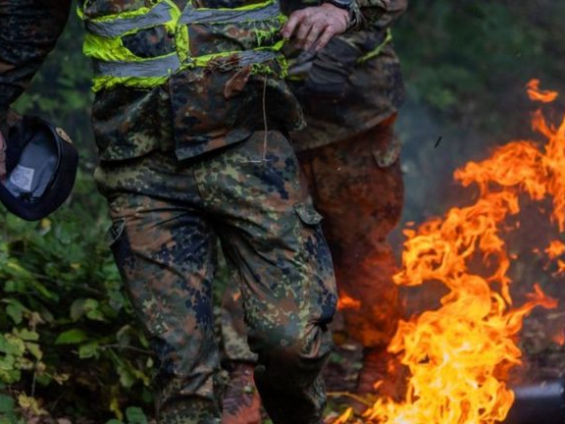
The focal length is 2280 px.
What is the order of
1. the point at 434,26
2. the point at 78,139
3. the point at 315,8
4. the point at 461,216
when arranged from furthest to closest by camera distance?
the point at 434,26 > the point at 78,139 > the point at 461,216 > the point at 315,8

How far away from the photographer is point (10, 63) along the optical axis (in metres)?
8.64

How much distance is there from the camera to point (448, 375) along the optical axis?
33.5ft

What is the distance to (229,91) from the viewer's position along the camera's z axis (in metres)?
8.12

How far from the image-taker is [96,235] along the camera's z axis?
45.1 feet

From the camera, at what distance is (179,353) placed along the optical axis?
318 inches

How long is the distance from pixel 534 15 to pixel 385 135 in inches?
519

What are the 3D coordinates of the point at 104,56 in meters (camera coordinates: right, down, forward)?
(-0.65, -0.56, 8.28)

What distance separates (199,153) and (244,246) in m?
0.40

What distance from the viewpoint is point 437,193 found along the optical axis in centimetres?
1988

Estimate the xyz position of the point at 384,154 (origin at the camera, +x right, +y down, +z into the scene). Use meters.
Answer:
(0.54, -0.30, 12.02)

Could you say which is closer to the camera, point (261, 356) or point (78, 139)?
point (261, 356)

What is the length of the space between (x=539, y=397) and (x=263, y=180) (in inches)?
97.0

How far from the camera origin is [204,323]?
325 inches

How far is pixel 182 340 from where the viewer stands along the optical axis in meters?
8.10

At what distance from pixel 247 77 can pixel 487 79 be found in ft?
46.3

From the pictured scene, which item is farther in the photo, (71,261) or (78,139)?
(78,139)

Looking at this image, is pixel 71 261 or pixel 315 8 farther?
pixel 71 261

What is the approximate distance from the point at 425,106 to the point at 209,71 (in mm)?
12969

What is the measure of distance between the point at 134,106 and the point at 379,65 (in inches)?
155

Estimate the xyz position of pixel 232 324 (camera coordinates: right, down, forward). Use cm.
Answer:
(-25, 56, 1135)

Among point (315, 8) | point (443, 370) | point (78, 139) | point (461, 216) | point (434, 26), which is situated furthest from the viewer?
point (434, 26)

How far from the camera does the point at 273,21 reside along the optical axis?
8385mm
